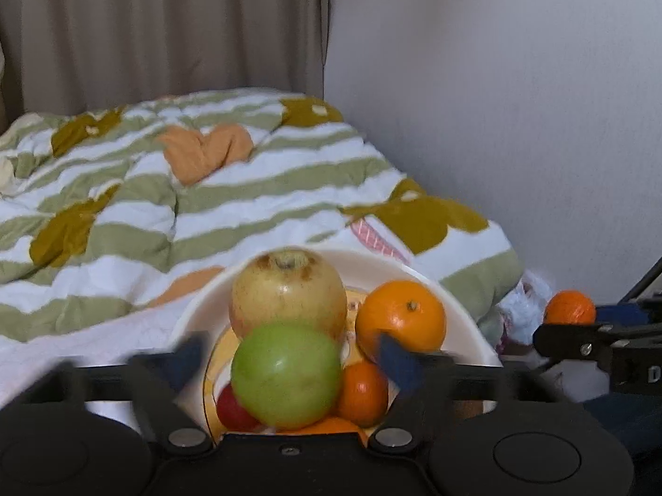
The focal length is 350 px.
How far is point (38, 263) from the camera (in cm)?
49.2
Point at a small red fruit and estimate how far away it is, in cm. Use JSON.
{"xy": [232, 414], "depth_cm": 17.5}
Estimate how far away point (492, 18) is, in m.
0.507
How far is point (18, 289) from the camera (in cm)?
46.1
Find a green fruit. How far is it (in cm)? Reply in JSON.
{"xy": [286, 372], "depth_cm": 14.1}
